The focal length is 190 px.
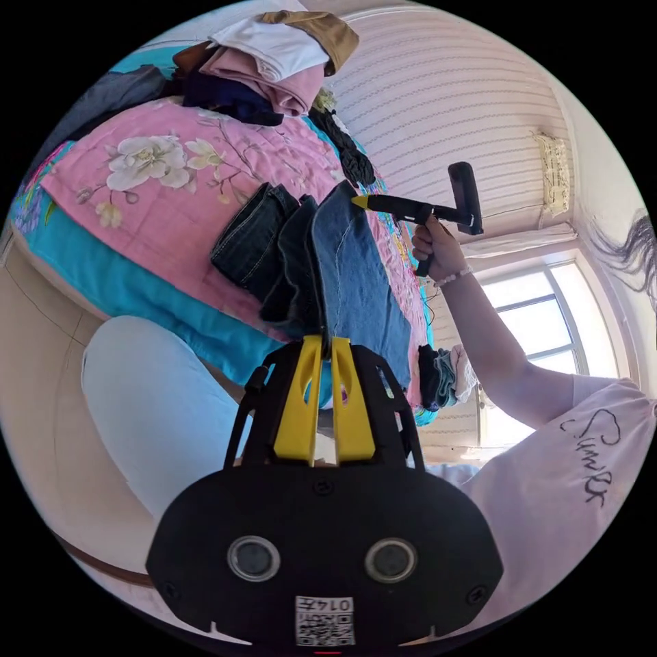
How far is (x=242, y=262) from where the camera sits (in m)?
0.215

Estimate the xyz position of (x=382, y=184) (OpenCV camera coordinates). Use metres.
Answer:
(0.480, -1.447, 1.481)

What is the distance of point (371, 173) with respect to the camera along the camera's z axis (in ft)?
3.221

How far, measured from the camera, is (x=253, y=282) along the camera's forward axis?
233 mm

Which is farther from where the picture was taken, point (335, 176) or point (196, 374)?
point (335, 176)

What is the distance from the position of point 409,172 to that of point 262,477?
2.423m

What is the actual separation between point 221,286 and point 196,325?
0.209 ft

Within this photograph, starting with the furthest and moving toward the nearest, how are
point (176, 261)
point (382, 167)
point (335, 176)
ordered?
point (382, 167) → point (335, 176) → point (176, 261)

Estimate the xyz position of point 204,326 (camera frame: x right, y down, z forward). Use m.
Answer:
(-0.174, -0.013, 0.229)

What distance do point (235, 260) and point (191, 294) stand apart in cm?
7.4

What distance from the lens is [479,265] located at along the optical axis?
1.926 m

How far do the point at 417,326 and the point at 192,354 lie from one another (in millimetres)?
1123

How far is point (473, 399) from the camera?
1545 mm

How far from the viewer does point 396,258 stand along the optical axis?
95.3 centimetres

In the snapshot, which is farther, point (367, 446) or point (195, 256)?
point (195, 256)

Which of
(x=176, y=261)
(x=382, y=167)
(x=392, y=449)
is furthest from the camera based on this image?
(x=382, y=167)

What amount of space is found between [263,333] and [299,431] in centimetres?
23.7

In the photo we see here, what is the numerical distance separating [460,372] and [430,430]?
1281mm

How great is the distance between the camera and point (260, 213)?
237 millimetres

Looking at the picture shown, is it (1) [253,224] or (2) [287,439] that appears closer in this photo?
(2) [287,439]

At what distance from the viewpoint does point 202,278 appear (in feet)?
0.694

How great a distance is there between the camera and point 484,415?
1425mm

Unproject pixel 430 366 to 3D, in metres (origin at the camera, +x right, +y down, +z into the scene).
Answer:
(0.480, 0.152, 0.868)
